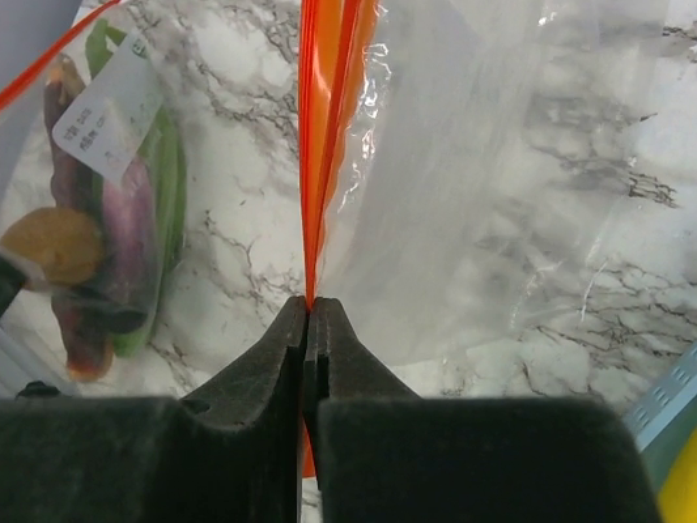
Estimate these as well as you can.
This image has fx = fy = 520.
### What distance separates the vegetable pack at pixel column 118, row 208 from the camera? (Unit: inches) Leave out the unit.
14.1

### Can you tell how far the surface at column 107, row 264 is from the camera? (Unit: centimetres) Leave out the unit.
35.9

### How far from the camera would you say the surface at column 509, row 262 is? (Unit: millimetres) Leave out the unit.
343

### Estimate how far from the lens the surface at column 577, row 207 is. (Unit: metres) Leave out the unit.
0.329

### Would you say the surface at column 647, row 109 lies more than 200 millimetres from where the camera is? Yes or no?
yes

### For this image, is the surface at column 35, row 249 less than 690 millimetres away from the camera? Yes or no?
yes

